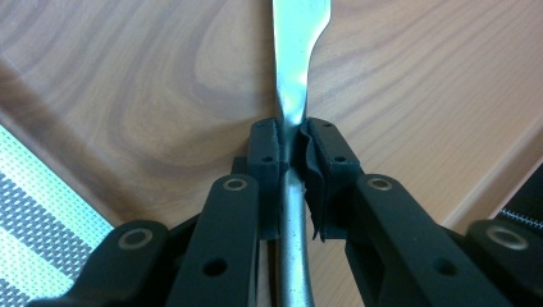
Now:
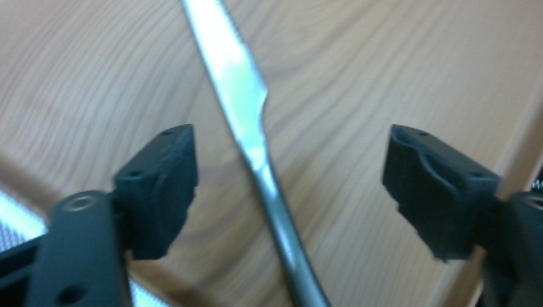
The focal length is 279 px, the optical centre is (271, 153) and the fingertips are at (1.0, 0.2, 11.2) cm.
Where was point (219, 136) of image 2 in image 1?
[245, 56]
